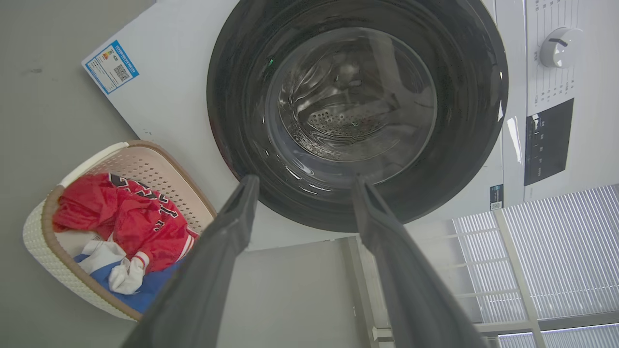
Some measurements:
nearer of the spot at pixel <507, 231> and the spot at pixel <129, 69>: The spot at pixel <129, 69>
dial (x, y): <555, 46>
Distance (the spot at pixel <144, 41>, the dark display panel near <546, 143>): 0.761 metres
